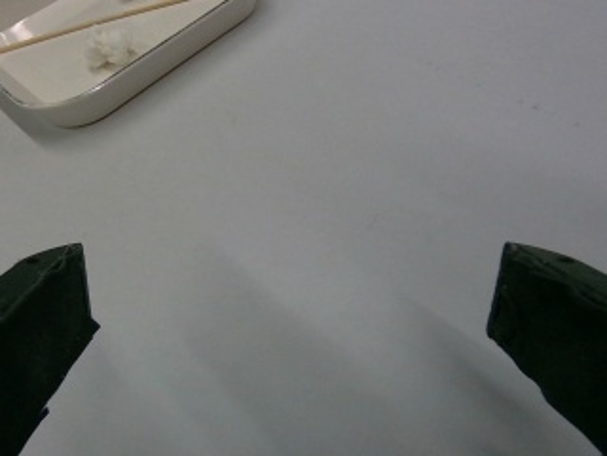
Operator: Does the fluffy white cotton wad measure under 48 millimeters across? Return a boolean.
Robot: True
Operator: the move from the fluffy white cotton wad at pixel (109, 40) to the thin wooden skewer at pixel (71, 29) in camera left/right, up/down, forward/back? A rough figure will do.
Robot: Left by 39 millimeters, then up by 27 millimeters, then forward by 45 millimeters
